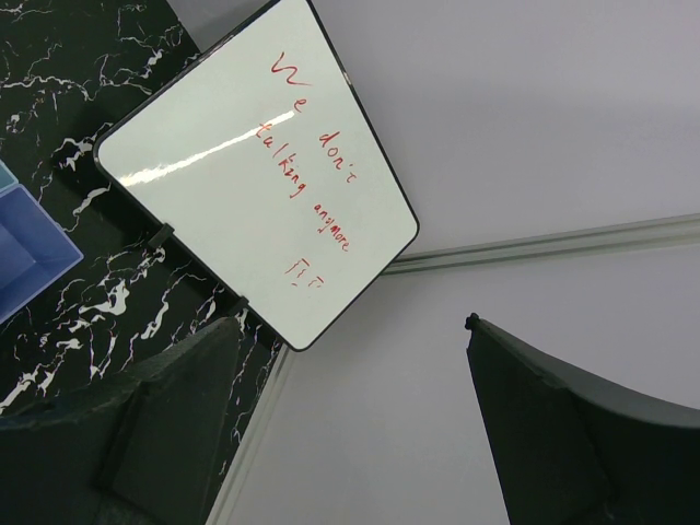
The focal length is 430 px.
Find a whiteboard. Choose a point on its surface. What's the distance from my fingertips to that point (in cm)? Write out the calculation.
Where the fingertips would meet: at (349, 323), depth ≈ 14.9 cm
Whiteboard: at (252, 164), depth ≈ 52.2 cm
Ahead = object depth - fingertip depth = 52.2 - 14.9 = 37.3 cm
Right of the fingertips ≈ -12.3 cm
Down from the fingertips ≈ -14.4 cm
Straight-line distance = √(ahead² + right² + down²) = √(37.3² + (-12.3)² + (-14.4)²) = 41.8 cm
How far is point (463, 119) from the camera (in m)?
0.59
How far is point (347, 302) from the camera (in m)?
0.70
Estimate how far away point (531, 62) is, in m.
0.51
